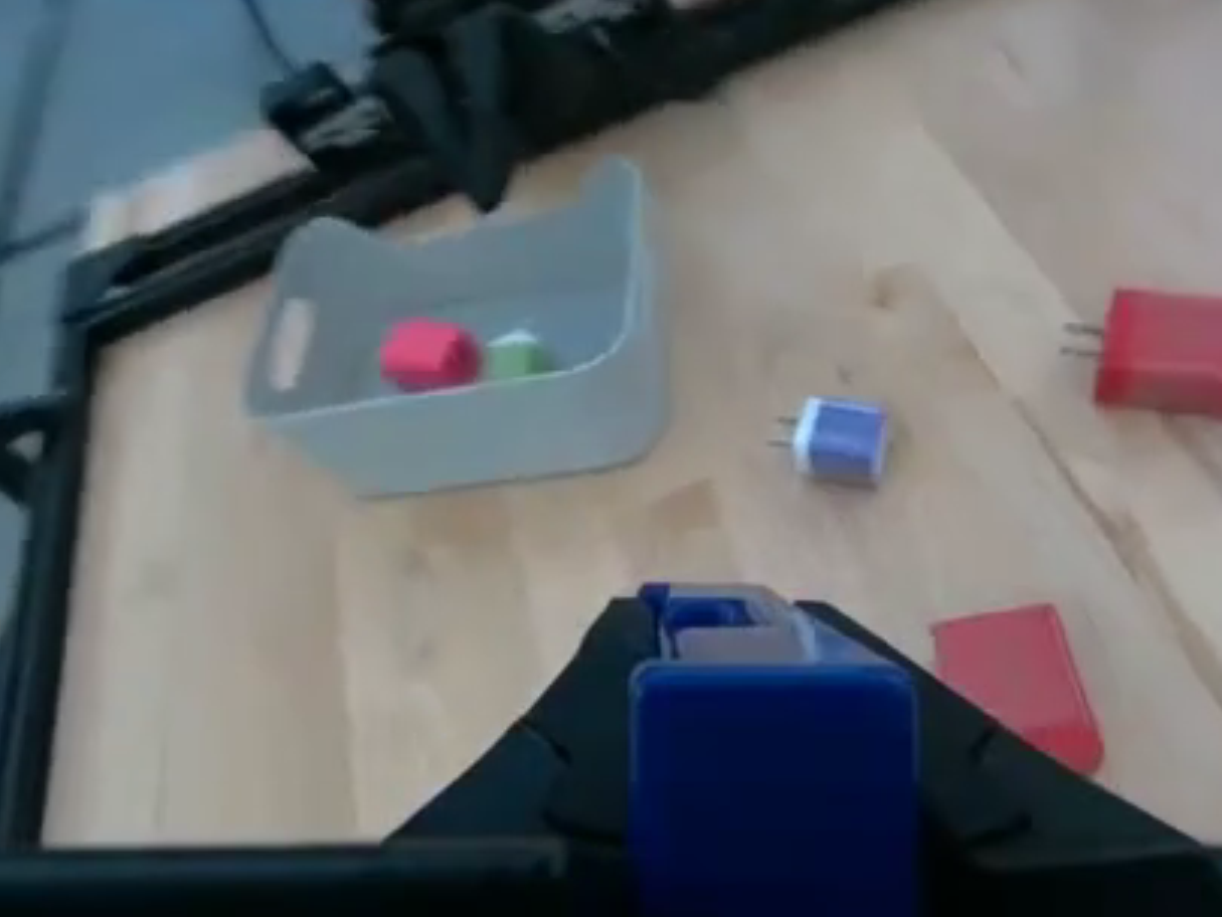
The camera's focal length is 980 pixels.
Someone facing the camera is told to glance toward the small red rectangular block at (1181,336). With 12 o'clock straight ahead, should they glance nearer 3 o'clock or 9 o'clock?
9 o'clock

Is the strip of image to the left of the small red rectangular block at (1181,336) wider than the strip to its right?
yes

